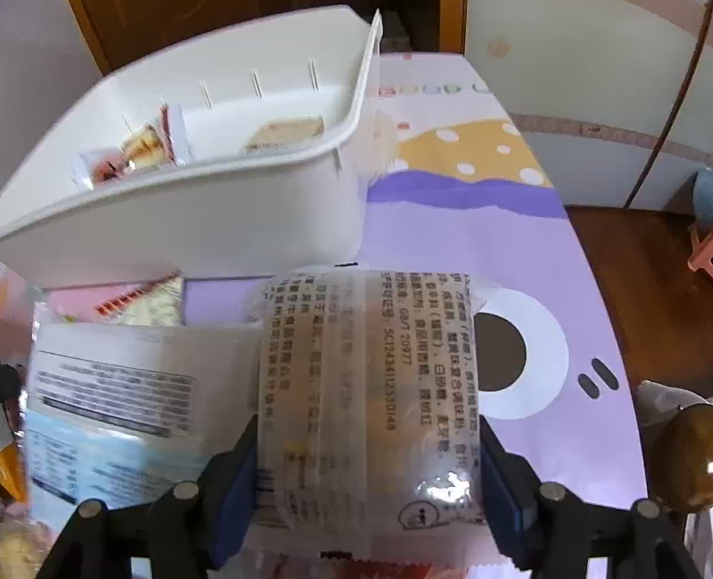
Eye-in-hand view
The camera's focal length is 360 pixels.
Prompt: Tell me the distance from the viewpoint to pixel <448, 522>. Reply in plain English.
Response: Roughly 7.8 cm.

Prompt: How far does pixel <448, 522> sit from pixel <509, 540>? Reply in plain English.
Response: Around 2.2 cm, point to point.

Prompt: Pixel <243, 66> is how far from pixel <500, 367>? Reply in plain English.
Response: Roughly 34.3 cm in a straight line.

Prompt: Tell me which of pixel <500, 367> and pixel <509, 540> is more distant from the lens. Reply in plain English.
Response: That would be pixel <500, 367>.

